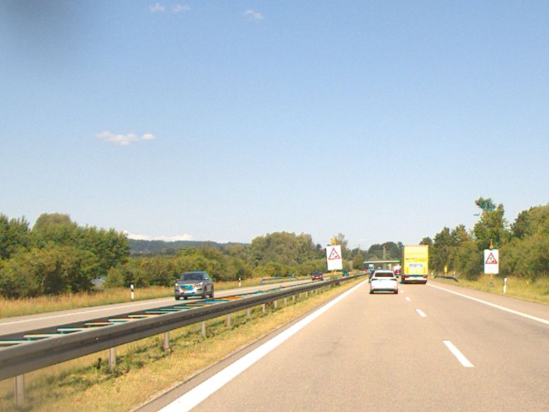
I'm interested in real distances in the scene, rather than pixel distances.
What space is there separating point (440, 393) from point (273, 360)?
16.9ft

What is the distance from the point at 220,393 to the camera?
12.6 meters

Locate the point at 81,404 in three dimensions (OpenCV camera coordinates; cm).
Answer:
(-209, 208, 1154)

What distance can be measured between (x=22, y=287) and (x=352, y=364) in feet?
204

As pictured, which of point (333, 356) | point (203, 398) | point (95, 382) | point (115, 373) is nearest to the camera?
point (203, 398)

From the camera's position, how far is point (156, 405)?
1149 cm

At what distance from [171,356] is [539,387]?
6896mm

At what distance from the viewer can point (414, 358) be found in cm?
1722

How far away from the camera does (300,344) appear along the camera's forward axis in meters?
20.5

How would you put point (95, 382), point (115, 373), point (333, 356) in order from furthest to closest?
point (333, 356), point (115, 373), point (95, 382)

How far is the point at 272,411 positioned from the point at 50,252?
238 ft

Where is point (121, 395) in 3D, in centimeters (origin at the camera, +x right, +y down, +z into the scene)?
(-178, 212, 1230)

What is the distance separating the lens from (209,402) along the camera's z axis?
11.8 m

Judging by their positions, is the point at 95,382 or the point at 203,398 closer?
the point at 203,398

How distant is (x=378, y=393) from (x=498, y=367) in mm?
3982

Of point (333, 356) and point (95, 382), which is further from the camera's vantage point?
point (333, 356)

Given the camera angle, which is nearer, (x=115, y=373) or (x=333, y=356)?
(x=115, y=373)

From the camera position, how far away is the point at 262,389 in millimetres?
12997

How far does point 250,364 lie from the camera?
16.3 metres

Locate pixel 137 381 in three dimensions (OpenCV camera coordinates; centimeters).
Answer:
(-178, 219, 1366)

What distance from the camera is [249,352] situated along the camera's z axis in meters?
18.5

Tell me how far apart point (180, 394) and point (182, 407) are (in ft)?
3.93

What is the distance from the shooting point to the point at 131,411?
11.1 metres
